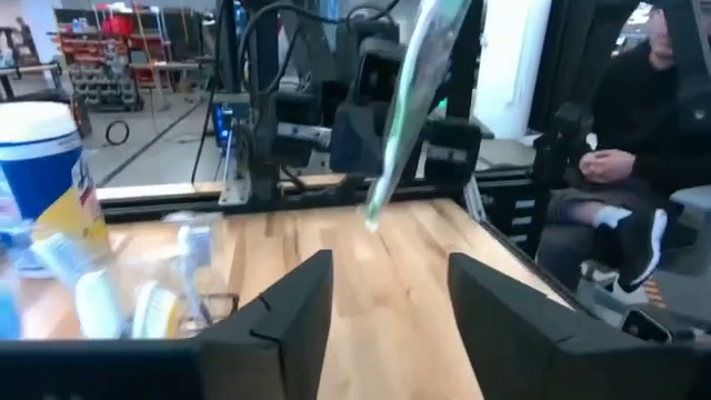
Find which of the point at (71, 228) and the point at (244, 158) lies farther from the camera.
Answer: the point at (244, 158)
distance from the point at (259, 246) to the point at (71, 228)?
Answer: approximately 24.3 centimeters
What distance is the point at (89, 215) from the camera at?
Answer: approximately 48.5 centimeters
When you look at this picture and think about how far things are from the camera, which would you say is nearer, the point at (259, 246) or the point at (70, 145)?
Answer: the point at (70, 145)
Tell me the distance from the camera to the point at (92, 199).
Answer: approximately 49.0 centimeters
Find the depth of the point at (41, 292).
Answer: approximately 44.4 centimeters
